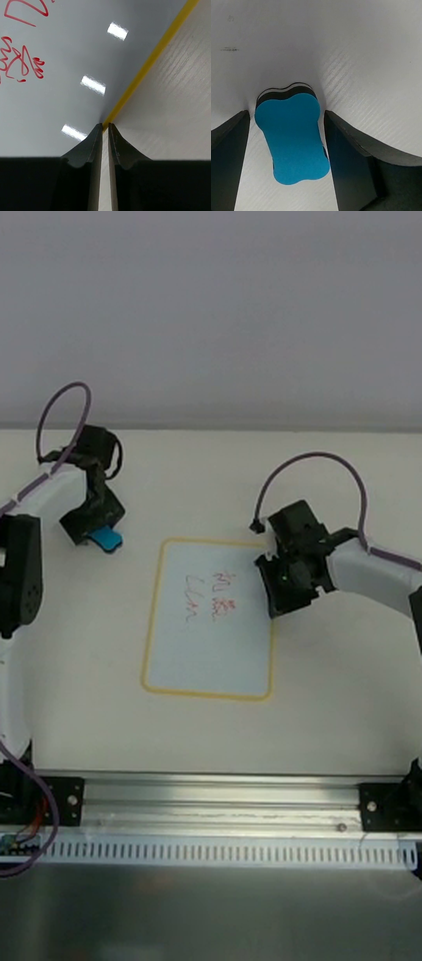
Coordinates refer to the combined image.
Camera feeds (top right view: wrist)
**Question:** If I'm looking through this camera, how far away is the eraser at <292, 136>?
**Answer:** around 14 cm

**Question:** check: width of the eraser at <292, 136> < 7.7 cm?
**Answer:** yep

